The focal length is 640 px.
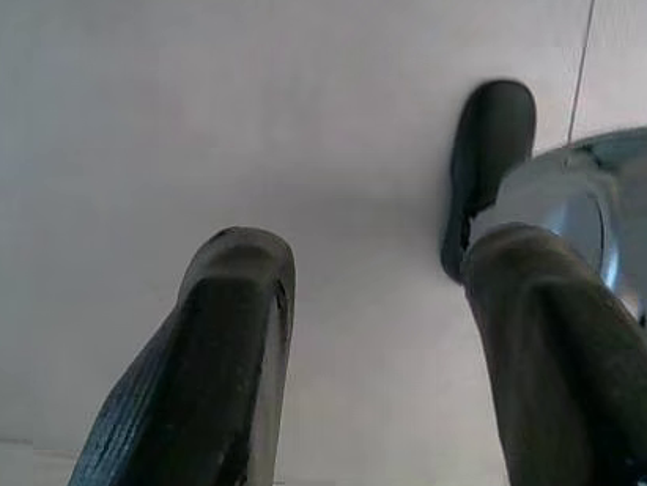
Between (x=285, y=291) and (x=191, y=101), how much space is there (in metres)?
0.53

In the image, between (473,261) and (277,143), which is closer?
(473,261)

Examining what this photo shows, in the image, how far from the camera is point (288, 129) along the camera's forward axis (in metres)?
0.58

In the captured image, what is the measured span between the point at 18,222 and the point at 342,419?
0.37 meters

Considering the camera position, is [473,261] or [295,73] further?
[295,73]

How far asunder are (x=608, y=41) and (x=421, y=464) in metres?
0.44

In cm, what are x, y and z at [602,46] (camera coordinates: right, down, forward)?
(24.6, -17.4, 55.3)

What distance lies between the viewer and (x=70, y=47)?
589 millimetres

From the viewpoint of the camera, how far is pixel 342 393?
24.83 inches

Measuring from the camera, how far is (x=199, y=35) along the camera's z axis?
1.885ft

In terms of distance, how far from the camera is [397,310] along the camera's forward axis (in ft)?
2.01

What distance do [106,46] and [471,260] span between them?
1.850 ft

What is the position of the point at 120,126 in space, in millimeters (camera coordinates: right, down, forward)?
(-190, -109, 602)

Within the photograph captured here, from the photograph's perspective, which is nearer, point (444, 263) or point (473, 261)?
point (473, 261)

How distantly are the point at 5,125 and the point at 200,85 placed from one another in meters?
0.20

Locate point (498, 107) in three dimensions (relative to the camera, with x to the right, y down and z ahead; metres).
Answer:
(0.153, -0.119, 0.555)

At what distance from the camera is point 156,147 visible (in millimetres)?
602

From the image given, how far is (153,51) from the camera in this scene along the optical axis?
1.910 ft

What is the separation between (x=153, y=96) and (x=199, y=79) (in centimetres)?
4.6

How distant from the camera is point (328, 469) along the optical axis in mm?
649

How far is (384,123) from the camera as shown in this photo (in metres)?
0.58
